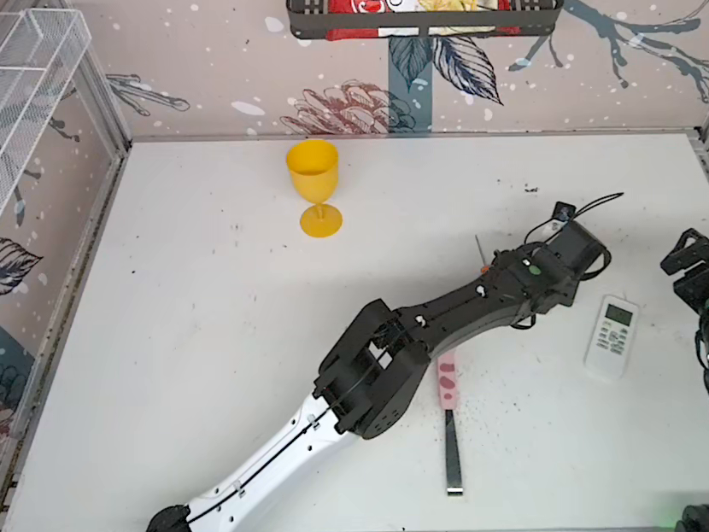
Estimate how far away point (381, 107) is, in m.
1.238
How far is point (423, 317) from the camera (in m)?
0.672
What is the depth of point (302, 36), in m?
0.933
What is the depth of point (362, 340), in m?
0.665
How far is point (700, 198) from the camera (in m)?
1.171
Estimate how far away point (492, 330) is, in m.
0.756
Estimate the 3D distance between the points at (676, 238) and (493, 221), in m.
0.316
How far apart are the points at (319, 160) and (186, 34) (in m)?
0.347
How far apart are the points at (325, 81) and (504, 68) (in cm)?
34.1
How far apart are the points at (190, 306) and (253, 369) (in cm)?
16.2
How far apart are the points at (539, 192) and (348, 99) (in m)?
0.407
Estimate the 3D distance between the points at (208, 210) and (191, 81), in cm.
25.5
